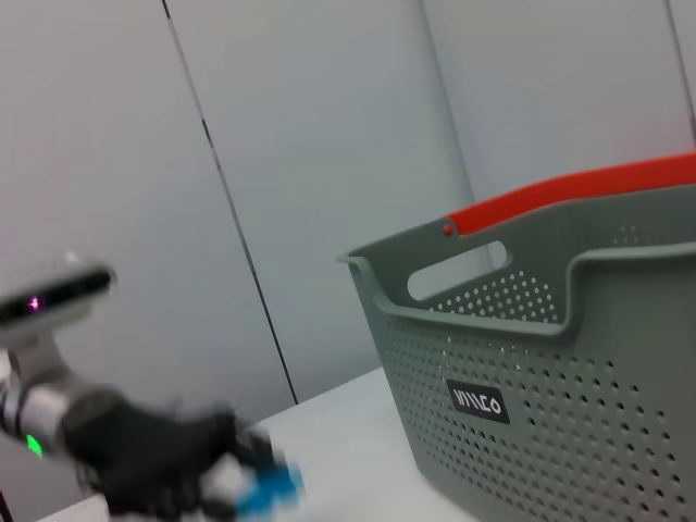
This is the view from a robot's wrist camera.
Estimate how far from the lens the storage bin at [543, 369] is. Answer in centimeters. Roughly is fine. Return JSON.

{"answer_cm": 32}

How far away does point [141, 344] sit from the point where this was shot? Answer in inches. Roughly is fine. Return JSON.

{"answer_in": 33}

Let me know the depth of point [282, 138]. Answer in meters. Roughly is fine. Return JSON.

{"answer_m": 0.87}

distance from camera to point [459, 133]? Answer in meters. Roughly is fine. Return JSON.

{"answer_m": 0.91}

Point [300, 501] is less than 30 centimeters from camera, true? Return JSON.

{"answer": false}

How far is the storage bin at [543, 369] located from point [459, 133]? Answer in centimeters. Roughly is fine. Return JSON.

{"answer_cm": 63}

